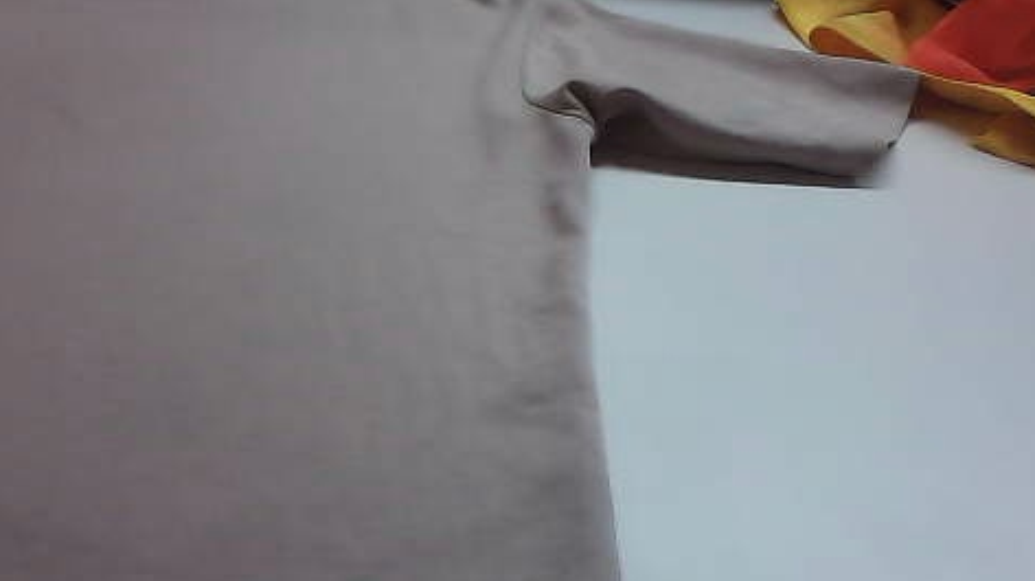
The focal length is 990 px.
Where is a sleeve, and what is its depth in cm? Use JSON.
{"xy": [814, 101], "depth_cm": 57.5}
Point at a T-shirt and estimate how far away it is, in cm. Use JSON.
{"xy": [253, 476], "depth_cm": 28.8}
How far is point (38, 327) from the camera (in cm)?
32.8
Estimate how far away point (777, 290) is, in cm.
40.2
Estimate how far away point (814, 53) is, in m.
0.64
